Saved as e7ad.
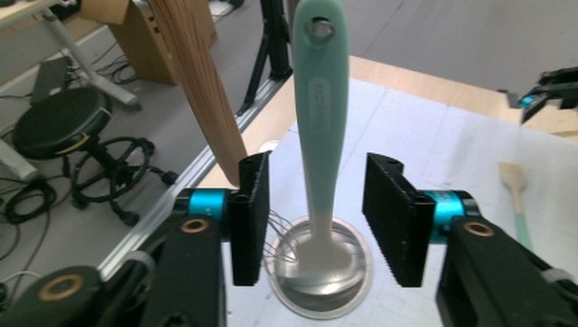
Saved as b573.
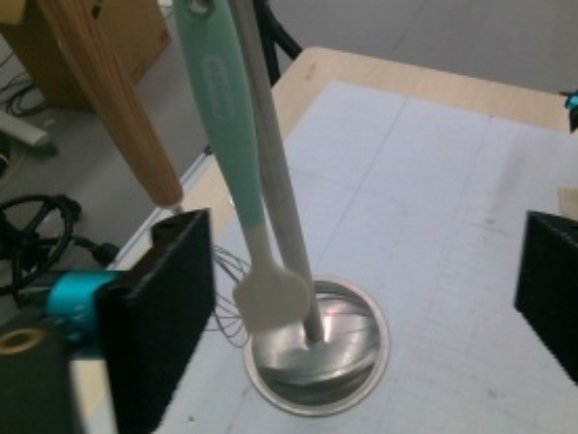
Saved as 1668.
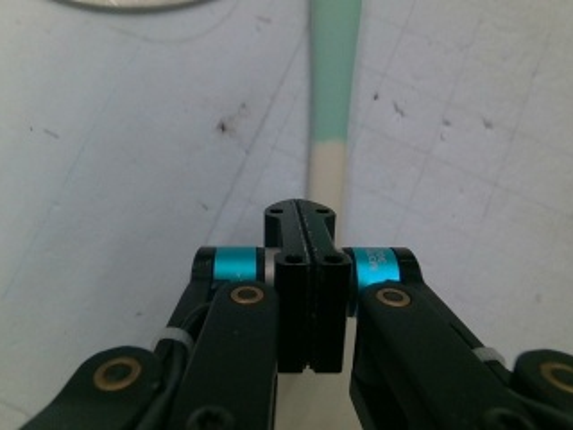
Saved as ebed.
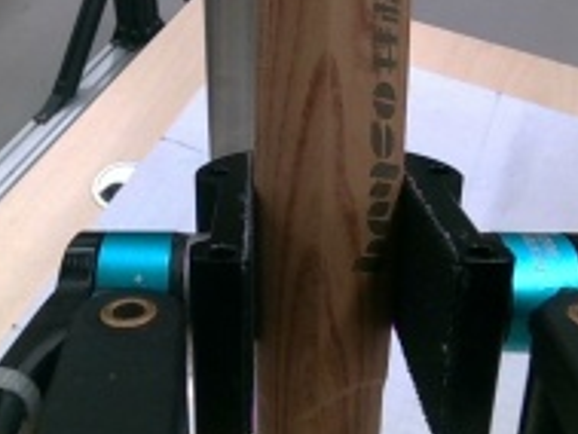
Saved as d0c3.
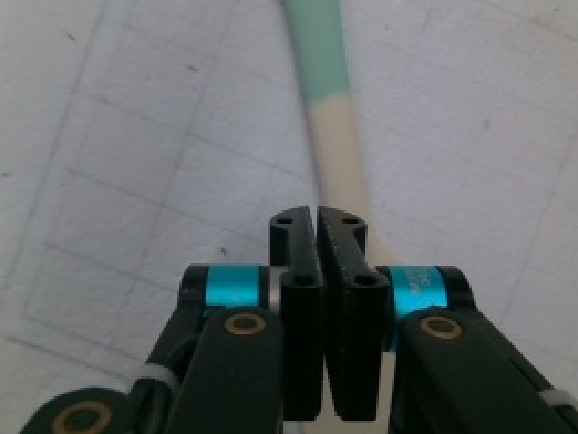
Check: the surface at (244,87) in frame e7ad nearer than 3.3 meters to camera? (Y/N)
Y
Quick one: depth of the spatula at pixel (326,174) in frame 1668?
around 0.128 meters
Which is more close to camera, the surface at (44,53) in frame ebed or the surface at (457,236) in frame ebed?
the surface at (457,236) in frame ebed
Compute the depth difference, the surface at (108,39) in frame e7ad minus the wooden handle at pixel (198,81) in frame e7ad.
around 1.956 meters
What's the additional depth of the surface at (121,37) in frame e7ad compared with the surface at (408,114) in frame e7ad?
around 0.947 meters
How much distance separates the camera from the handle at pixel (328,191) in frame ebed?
around 0.089 meters
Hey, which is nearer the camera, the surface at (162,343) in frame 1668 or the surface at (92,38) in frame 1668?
the surface at (162,343) in frame 1668
